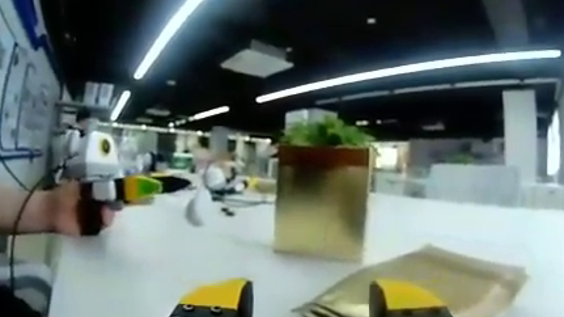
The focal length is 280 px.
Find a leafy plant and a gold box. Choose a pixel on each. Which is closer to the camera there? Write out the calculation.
Leafy plant: at (330, 131), depth ≈ 99.9 cm
Gold box: at (321, 182), depth ≈ 34.8 cm
Comparison: 34.8 < 99.9
Closer: gold box
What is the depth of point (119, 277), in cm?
21.1
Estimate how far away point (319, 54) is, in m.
4.29
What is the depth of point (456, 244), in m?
0.42
